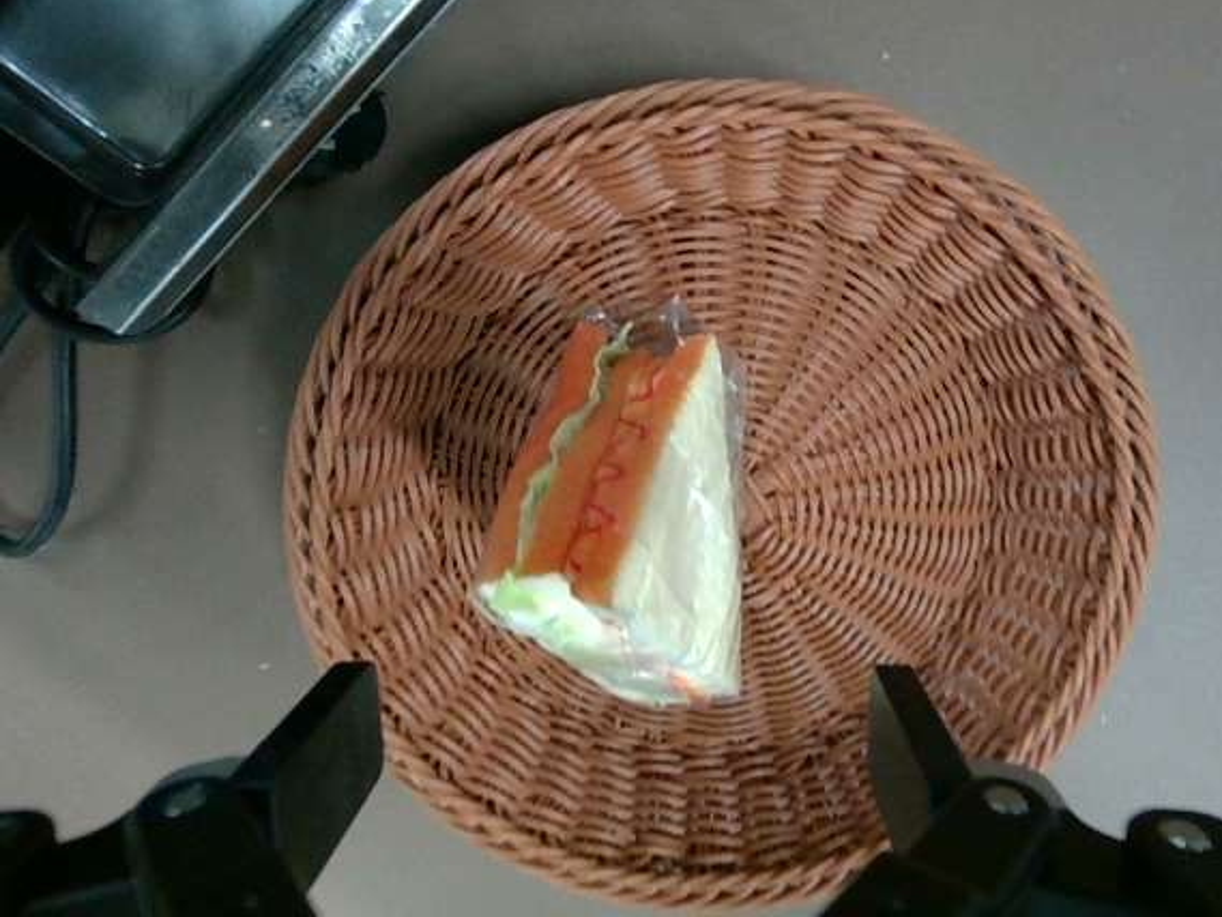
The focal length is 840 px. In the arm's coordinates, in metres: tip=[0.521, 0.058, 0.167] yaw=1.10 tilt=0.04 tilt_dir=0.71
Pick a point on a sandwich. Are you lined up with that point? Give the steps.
Sandwich: pixel (619, 518)
Going straight down, the gripper lands at: (636, 599)
Error right in the image ≈ -0.004 m
Error up in the image ≈ 0.016 m
Image right, in the arm's axes = (cos(yaw), sin(yaw)) = (cos(1.10), sin(1.10)) = (0.454, 0.891)
Image up, in the arm's axes = (-sin(yaw), cos(yaw)) = (-0.891, 0.454)
Move = error right × image right + error up × image up = -0.004 × (0.454, 0.891) + 0.016 × (-0.891, 0.454) = (-0.016, 0.004) m
Target = tip + move = (0.521, 0.058) + (-0.016, 0.004) = (0.505, 0.062) m
Distance to move = √((-0.016)² + 0.004²) = 0.016 m
Lined up (within 0.02 m)? 0.016 < 0.02, so yes
